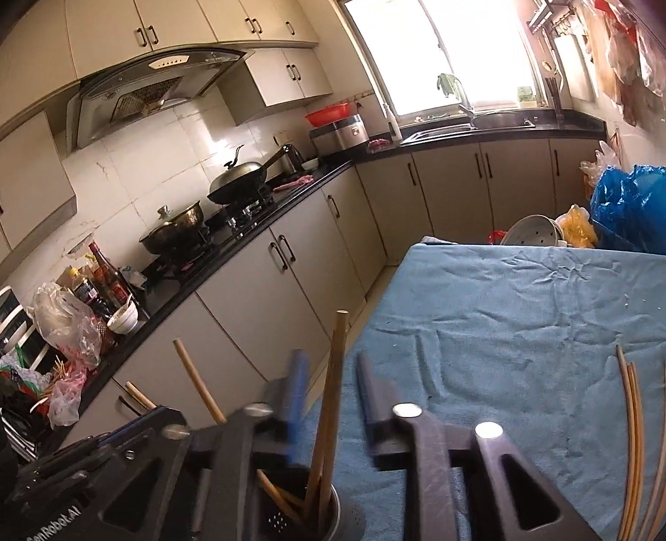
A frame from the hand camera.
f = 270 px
The camera is separated from the point at 191,249 by 1.00 metres.
From where the picture was taken, the metal steamer pot at 535,232 is about 0.65 metres away.
Along the camera's viewing axis, the upright chopsticks at 336,380 is 0.12 metres out.
In camera coordinates, the point at 398,508 has a depth of 0.18 metres.
Taking the point at 526,311 as the reference, the point at 339,147 is farther away by 1.14 metres.
Ranking the point at 449,209 and the point at 119,334 by depth, the farther comes out as the point at 449,209.
